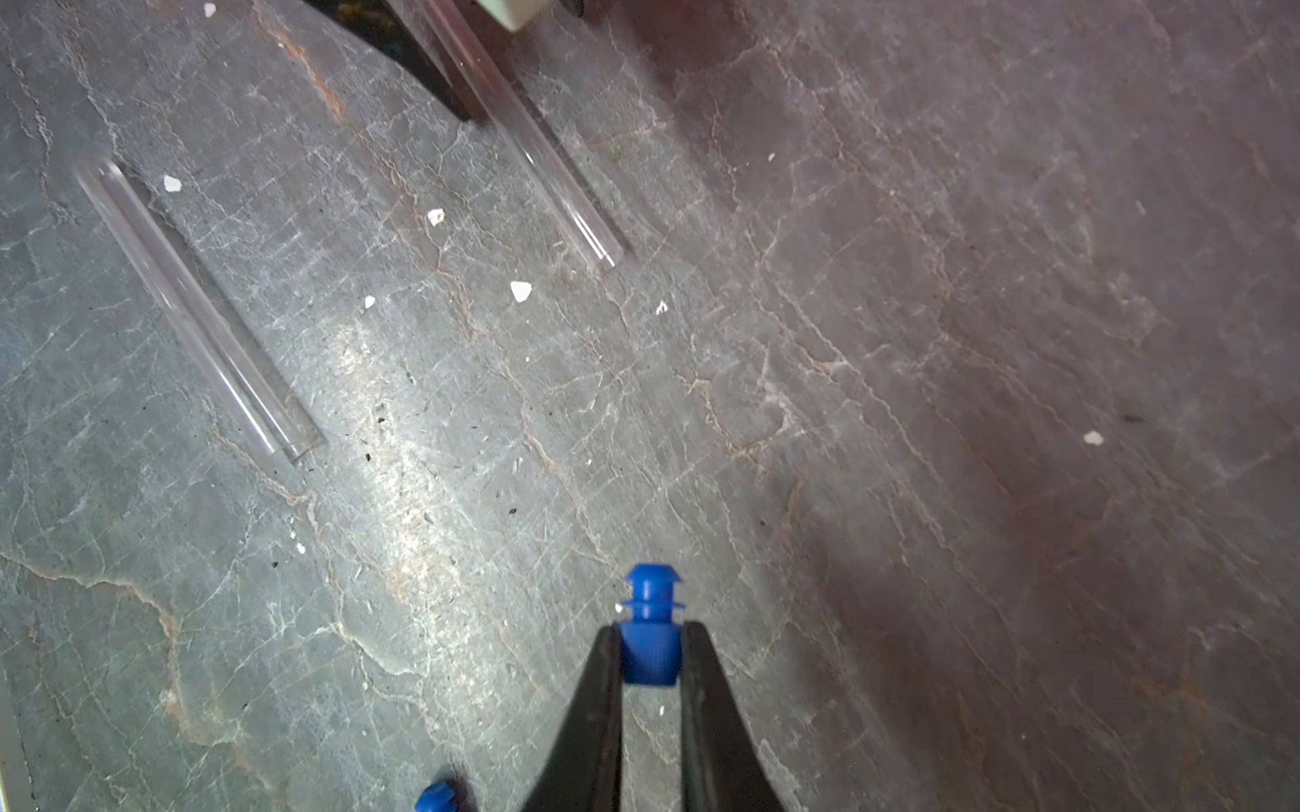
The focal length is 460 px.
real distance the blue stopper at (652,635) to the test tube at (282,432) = 17.8 cm
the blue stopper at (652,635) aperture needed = 1.1 cm
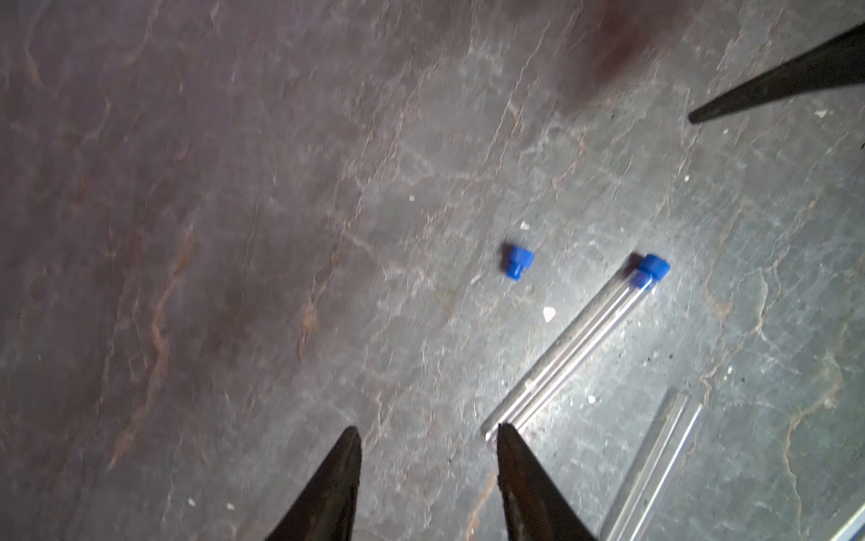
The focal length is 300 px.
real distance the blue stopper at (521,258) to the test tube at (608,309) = 7.1 cm
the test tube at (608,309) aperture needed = 2.2 cm
